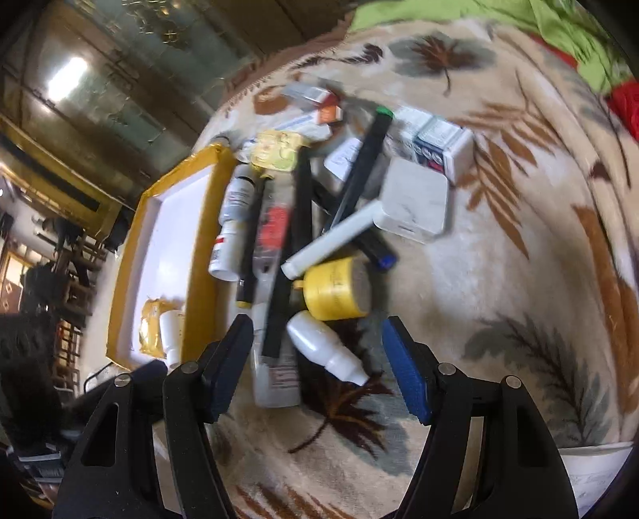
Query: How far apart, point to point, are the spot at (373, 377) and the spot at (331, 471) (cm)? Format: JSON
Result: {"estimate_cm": 7.8}
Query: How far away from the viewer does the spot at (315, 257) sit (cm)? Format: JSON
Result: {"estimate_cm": 16.1}
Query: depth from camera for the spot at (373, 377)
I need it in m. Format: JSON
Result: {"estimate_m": 0.141}
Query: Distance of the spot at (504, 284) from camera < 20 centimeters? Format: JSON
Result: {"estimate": true}
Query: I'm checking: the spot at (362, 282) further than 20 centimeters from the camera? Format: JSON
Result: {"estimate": false}
